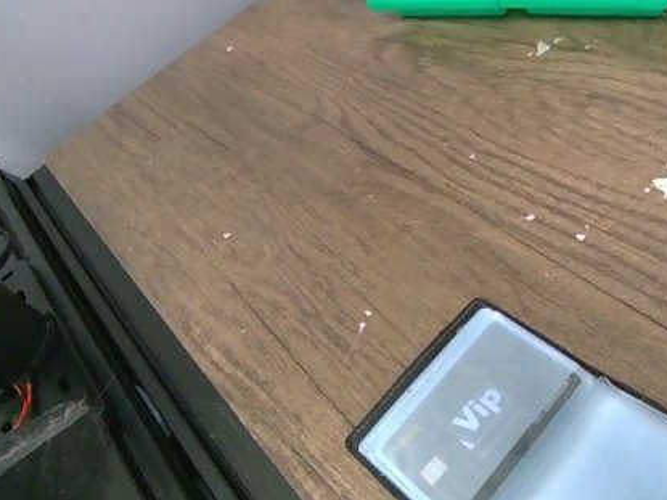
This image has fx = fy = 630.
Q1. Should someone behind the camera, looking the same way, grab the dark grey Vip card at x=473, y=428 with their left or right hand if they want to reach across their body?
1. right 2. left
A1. 2

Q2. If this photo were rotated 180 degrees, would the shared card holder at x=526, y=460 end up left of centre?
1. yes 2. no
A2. 1

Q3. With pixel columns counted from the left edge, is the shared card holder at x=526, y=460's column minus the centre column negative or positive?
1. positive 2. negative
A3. 1

